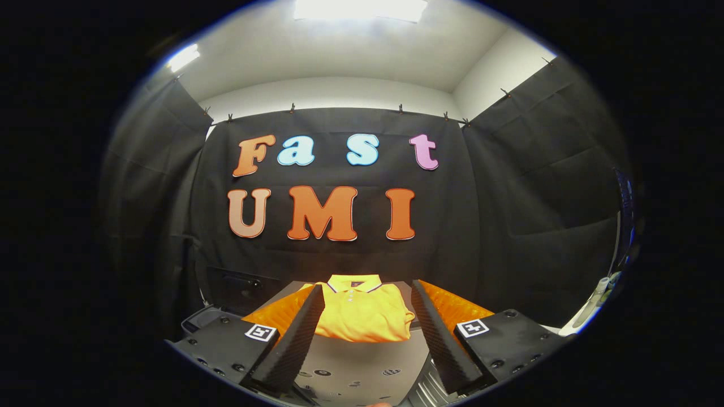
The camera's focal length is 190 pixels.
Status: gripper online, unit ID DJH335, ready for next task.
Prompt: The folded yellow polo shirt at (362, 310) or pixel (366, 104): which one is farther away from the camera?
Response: Pixel (366, 104), by depth.

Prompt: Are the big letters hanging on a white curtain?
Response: No, the cloth behind the letters is black.

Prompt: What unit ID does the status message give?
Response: The unit ID is DJH335.

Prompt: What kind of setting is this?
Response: It is an indoor space with dark cloth hung around the walls and bright lights on the ceiling.

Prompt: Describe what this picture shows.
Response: A fisheye view shows a gripper with two jaws in front of a yellow collared shirt, with colourful letters on dark cloth behind it.

